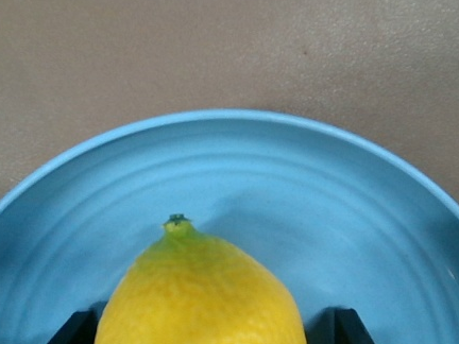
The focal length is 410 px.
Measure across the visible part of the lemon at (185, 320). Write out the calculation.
Physical span ≈ 5.6 cm
Opposite edges: (100, 320), (301, 320)
Apparent span = 301 - 100 = 201 px
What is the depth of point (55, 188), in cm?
12.6
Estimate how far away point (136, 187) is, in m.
0.133
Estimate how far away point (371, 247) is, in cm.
13.5
